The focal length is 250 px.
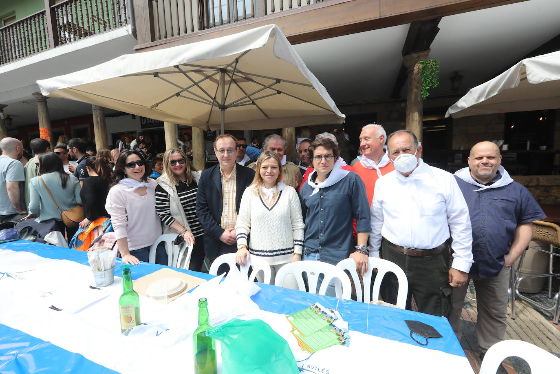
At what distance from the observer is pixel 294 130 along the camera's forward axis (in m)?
5.73

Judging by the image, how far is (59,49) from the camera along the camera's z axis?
6086 mm

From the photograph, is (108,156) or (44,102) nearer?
(108,156)

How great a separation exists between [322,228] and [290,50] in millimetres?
1332

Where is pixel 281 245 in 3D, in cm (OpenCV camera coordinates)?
(1, 50, 210)

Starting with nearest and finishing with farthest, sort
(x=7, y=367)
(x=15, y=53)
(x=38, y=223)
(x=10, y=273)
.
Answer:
(x=7, y=367) < (x=10, y=273) < (x=38, y=223) < (x=15, y=53)

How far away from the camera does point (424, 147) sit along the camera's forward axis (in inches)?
344

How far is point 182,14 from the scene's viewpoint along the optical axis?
198 inches

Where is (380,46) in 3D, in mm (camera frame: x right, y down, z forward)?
(1853, -2600, 4609)

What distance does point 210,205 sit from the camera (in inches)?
98.2

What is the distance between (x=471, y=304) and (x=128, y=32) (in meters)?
7.70

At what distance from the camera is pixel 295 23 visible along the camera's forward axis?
157 inches

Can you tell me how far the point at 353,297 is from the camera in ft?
8.25

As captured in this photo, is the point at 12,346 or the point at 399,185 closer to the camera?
the point at 12,346

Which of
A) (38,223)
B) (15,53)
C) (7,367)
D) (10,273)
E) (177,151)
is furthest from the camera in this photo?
(15,53)

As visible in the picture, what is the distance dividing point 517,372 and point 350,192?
6.34ft

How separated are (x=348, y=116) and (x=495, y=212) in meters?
7.81

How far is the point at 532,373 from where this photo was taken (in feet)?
3.16

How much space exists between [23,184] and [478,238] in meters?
5.76

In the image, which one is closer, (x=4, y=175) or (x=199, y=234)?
(x=199, y=234)

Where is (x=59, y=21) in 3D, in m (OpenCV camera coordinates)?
(-5.89, -4.43, 6.66)

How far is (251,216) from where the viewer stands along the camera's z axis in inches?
85.0

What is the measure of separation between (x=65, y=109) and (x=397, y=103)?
522 inches
